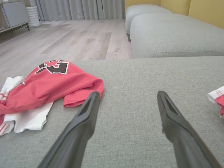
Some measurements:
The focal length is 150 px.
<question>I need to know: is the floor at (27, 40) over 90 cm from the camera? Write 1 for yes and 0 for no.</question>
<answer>1</answer>
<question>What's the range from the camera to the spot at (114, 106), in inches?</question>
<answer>The depth is 10.1 in.</answer>
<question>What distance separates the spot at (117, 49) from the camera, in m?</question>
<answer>It's roughly 1.636 m from the lens.</answer>
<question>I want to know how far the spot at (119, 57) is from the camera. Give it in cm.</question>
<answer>That's 141.8 cm.</answer>
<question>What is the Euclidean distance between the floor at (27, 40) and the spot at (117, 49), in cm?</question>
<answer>Just about 138.4 cm.</answer>
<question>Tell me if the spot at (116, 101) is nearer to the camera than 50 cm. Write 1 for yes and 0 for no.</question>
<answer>1</answer>
